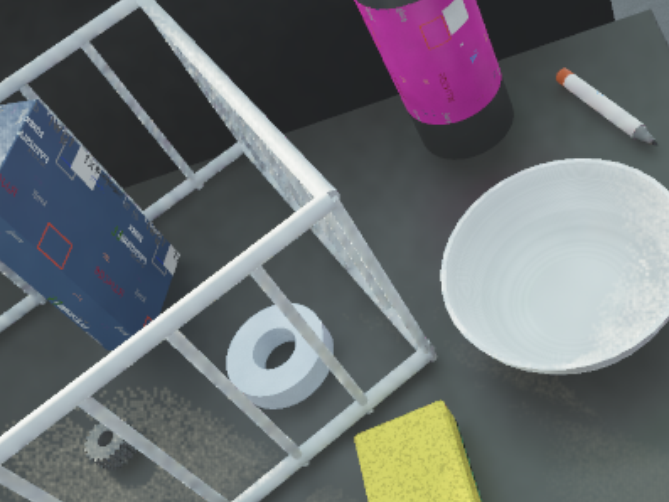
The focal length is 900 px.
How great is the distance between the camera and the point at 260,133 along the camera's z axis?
51.0cm

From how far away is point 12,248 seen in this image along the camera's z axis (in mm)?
600

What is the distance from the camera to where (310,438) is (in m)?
0.574

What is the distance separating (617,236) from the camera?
1.865 ft

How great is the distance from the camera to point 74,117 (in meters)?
1.131

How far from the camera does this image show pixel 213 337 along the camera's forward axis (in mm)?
671

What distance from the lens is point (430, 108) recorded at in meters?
0.638

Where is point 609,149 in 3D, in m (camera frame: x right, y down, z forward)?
(0.197, -0.073, 0.626)

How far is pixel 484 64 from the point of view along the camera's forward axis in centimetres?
62.3

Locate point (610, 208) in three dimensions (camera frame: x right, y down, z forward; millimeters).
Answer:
(179, -28, 569)

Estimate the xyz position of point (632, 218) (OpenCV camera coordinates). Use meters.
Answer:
(0.190, -0.021, 0.558)

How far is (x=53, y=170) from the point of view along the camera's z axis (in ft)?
2.011
